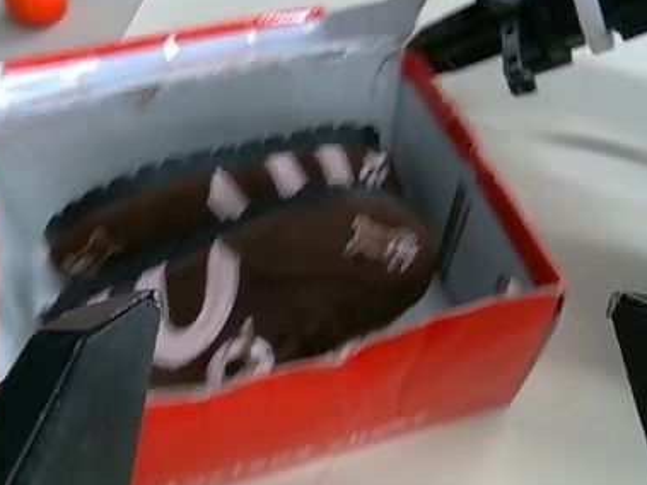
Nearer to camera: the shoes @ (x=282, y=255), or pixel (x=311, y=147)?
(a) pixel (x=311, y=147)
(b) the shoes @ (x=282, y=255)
b

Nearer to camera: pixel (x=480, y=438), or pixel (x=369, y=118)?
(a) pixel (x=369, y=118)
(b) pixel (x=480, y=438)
b

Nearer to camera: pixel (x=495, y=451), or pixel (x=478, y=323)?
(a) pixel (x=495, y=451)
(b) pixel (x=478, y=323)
b

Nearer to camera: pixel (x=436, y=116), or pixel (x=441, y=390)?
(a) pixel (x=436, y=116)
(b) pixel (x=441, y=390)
b

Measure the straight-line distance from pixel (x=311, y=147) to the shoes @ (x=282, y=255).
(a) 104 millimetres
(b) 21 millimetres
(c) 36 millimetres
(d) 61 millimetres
d

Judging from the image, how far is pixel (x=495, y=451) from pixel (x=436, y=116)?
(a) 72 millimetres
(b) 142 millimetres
b

